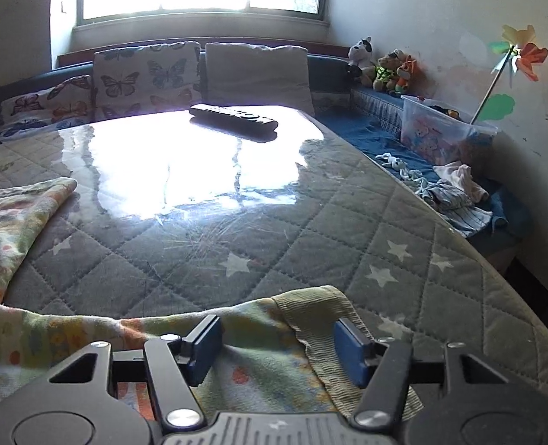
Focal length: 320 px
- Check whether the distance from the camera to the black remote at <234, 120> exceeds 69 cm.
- no
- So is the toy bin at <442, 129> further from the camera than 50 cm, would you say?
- yes
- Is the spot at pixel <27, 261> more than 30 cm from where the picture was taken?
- no
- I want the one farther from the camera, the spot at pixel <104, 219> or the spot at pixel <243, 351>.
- I'd go with the spot at pixel <104, 219>.
